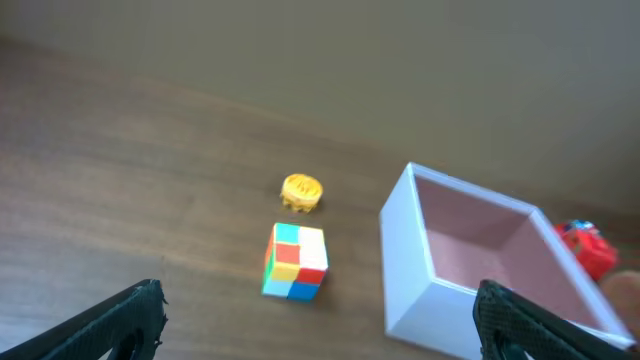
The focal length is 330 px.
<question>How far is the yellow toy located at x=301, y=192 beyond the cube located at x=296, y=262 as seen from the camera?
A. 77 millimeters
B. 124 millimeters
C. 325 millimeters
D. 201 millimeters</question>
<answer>B.</answer>
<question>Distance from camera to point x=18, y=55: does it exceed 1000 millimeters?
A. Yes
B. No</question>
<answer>B.</answer>
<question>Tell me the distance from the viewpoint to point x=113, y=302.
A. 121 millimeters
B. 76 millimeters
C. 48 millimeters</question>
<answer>B.</answer>
